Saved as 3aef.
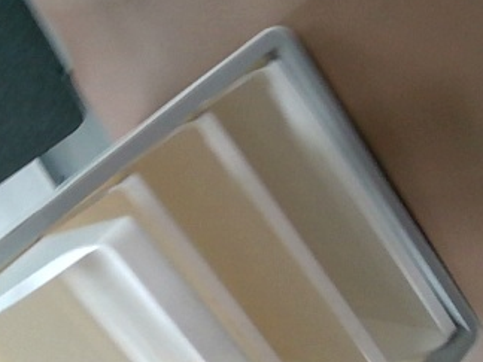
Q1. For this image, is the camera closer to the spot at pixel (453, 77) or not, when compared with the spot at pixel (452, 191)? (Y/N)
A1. Y

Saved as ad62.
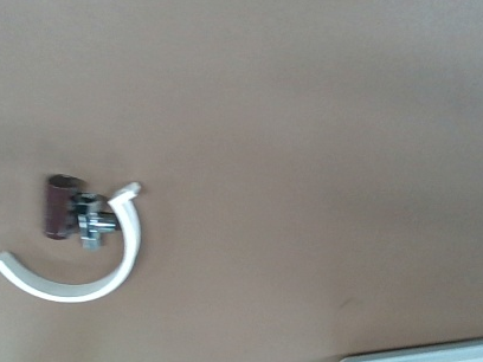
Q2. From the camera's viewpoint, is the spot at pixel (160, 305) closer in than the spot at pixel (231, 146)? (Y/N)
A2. N

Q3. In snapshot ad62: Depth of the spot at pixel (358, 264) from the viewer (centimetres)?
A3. 50.2 centimetres

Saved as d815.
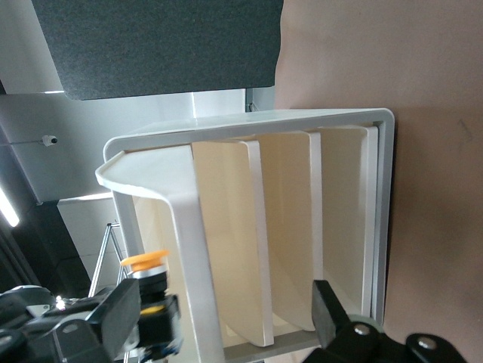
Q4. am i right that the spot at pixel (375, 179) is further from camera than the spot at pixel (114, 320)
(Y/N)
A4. Y

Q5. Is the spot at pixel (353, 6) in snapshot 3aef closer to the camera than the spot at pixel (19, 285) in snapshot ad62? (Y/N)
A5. Y

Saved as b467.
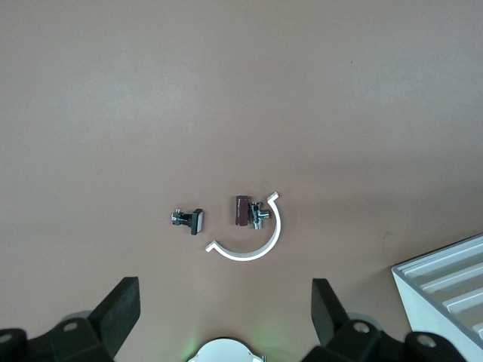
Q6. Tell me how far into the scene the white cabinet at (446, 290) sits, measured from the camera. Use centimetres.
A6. 58.3 centimetres

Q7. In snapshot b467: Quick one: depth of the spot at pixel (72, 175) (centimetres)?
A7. 62.4 centimetres

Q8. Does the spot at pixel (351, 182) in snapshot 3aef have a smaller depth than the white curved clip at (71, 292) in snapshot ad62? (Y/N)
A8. Y

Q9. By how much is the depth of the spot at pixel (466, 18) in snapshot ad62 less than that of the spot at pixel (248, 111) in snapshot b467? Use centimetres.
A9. 18.8 centimetres

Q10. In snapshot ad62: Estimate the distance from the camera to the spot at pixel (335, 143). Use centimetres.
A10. 45.1 centimetres

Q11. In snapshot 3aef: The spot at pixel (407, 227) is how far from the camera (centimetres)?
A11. 43.3 centimetres

